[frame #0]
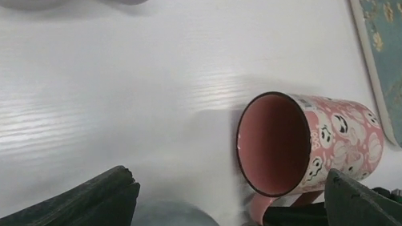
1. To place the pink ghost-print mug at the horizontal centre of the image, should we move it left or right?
left
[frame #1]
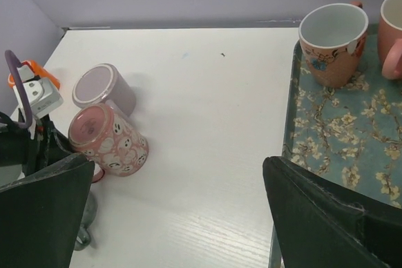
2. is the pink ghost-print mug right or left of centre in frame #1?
left
